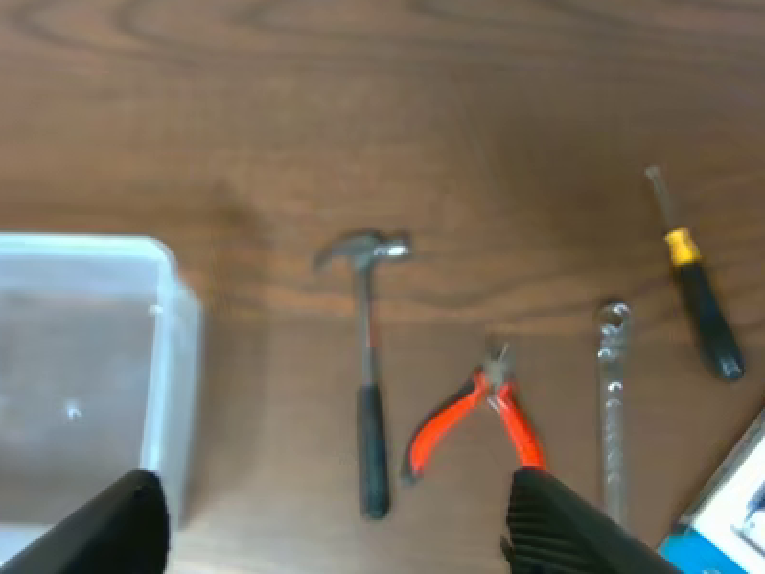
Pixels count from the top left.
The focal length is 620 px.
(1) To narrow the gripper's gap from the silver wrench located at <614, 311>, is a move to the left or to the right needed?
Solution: right
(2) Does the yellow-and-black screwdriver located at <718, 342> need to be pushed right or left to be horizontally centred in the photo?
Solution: left
